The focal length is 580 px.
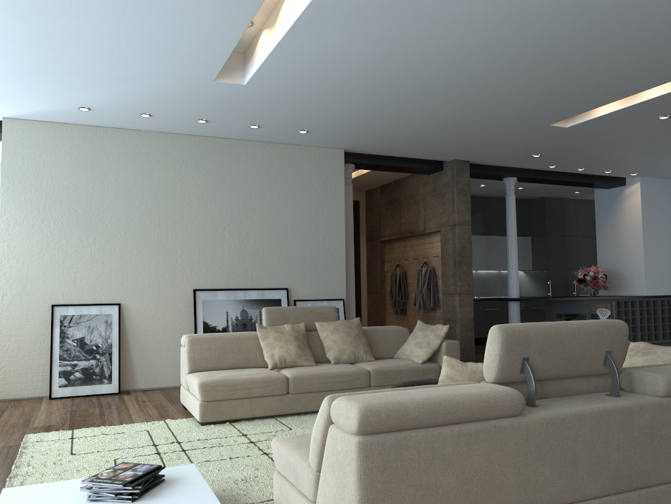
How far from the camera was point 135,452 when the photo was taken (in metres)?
3.95

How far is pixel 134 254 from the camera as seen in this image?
6.67 metres

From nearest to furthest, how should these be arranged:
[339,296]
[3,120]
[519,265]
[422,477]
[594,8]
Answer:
[422,477]
[594,8]
[3,120]
[339,296]
[519,265]

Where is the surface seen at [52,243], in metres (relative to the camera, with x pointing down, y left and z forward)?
(-0.09, 3.08, 6.34)

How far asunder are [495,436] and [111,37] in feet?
12.6

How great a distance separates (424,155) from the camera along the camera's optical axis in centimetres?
825

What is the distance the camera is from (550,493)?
7.69 feet

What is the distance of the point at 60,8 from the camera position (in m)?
3.86

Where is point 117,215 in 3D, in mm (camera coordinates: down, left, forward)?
(-415, 2485, 6627)

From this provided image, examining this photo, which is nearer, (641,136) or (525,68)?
(525,68)

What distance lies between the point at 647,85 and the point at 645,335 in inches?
234

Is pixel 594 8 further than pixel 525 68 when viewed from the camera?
No

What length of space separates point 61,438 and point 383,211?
7163 millimetres

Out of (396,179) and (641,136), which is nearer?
(641,136)

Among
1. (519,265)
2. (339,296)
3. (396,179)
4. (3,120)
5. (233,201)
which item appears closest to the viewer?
(3,120)

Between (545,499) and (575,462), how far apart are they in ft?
0.68

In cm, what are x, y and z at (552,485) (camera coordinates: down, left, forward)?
(94, -88, 235)

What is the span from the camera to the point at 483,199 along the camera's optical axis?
1204cm

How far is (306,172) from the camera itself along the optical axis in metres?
7.60

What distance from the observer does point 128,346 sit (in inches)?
259

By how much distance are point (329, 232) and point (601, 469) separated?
5470mm

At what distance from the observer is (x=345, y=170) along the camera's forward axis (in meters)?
8.31

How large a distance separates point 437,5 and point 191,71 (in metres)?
2.23
